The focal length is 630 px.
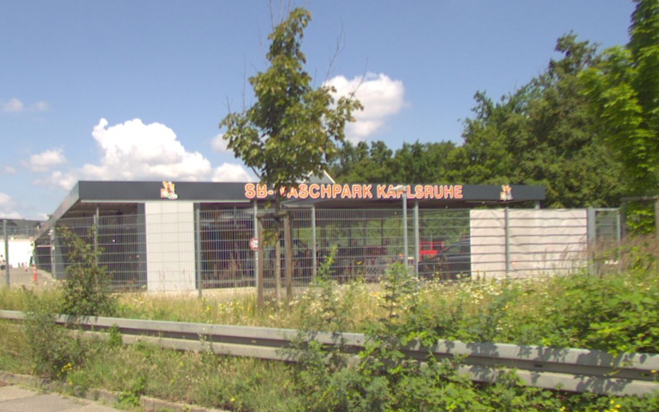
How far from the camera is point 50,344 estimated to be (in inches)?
296

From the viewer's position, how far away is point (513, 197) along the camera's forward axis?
28.4m

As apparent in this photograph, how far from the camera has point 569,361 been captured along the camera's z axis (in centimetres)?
481

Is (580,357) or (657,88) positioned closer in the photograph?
(580,357)

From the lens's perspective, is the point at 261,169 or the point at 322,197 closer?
the point at 261,169

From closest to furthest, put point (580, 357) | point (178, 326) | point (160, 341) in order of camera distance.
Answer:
point (580, 357)
point (160, 341)
point (178, 326)

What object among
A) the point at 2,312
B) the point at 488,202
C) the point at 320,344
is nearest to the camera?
the point at 320,344

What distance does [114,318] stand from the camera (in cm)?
759

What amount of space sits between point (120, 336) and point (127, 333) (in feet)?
0.29

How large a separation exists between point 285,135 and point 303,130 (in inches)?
15.6

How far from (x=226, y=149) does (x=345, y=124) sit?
1808 mm

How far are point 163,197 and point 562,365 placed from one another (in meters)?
18.0

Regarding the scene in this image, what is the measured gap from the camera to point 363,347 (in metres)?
5.58

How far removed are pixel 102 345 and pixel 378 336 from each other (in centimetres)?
362

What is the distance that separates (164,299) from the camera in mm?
11601

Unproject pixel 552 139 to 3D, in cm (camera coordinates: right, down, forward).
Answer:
(1153, -333, 3650)

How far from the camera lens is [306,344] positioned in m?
5.90

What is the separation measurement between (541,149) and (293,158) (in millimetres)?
29469

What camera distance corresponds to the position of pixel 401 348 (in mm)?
5247

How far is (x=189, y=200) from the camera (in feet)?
71.0

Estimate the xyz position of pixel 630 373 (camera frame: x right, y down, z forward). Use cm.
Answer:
(202, 113, 468)

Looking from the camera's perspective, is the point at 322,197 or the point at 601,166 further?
the point at 601,166

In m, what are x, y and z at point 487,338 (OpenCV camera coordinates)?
(1.22, 1.03, 5.22)
